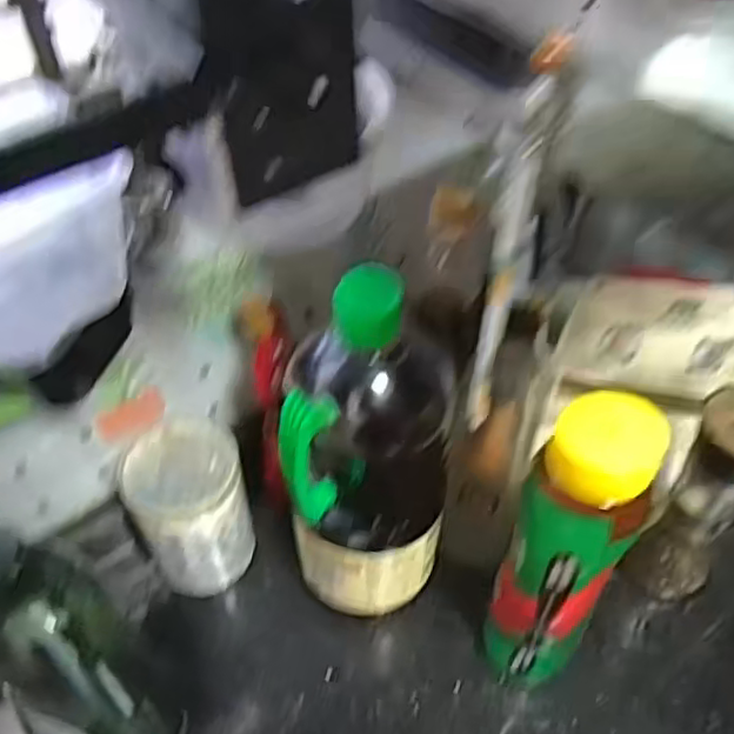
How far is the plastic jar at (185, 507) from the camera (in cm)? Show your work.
Edge pixels: (188, 417), (188, 596)
Actual size ≈ 13.7 cm
Size in the image = 596 − 417 = 179 px
Focal length ≈ 730 px
Depth = focal length × actual size ÷ size in the image = 730 × 13.7 ÷ 179 = 55.9 cm
